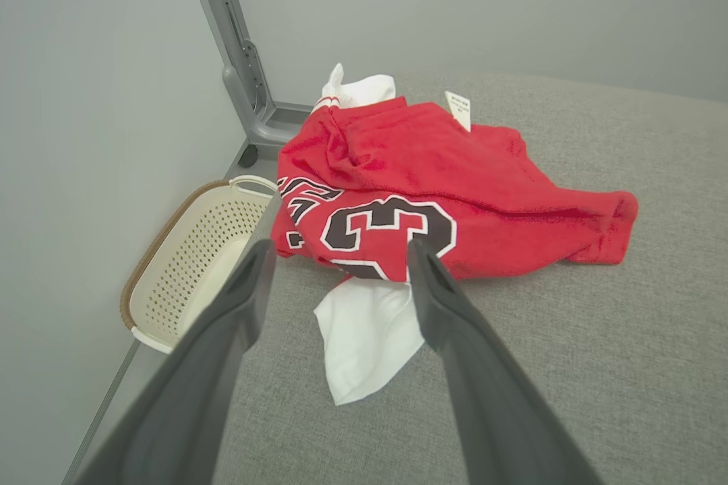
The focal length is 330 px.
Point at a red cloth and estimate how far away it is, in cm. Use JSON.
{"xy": [445, 184], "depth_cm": 20.8}
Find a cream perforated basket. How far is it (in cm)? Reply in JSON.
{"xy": [187, 263], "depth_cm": 59.5}
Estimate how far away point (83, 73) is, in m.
0.396
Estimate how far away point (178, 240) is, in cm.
58.9
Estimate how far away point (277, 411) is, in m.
0.209
